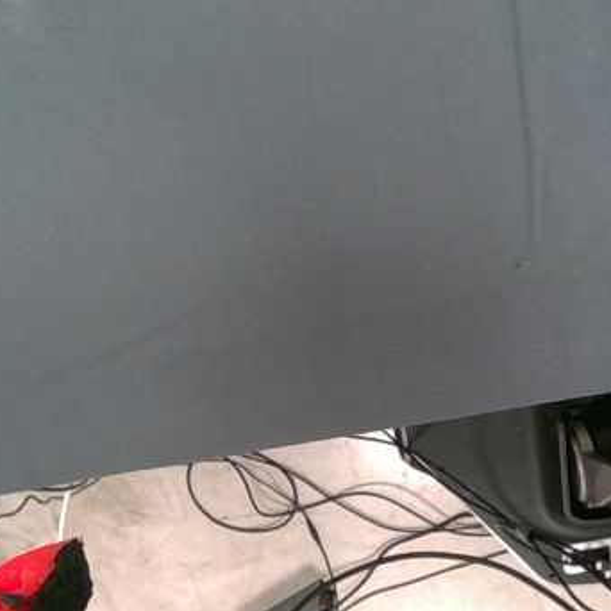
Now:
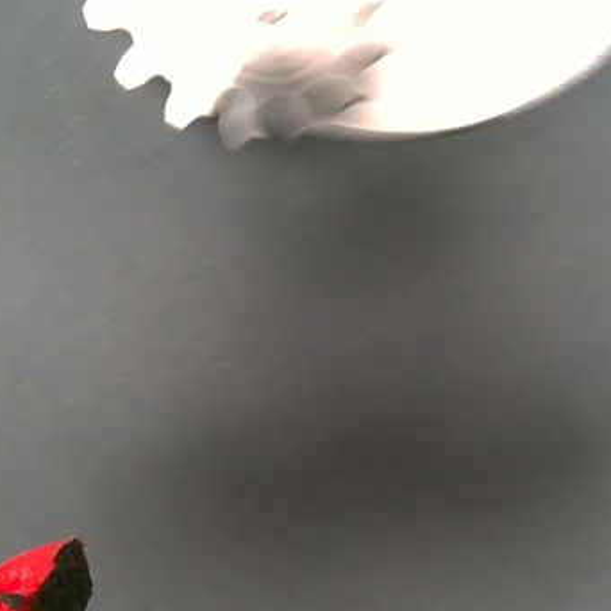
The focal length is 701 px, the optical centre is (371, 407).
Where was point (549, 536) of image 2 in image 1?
out of view
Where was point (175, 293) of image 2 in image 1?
out of view
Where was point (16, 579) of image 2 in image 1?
on the gripper
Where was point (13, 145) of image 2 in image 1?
out of view
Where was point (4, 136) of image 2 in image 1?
out of view
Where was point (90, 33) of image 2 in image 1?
out of view
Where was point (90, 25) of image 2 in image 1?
out of view
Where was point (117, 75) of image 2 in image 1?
out of view
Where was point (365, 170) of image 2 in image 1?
out of view
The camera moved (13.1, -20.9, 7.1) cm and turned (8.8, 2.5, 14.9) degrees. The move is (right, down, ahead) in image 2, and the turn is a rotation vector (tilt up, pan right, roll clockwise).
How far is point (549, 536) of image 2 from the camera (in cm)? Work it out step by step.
Match in image 1: out of view, so can't triangulate
Estimated depth ≈ 20.9 cm
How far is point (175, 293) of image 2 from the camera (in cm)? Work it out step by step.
Match in image 1: out of view, so can't triangulate
Estimated depth ≈ 16.6 cm
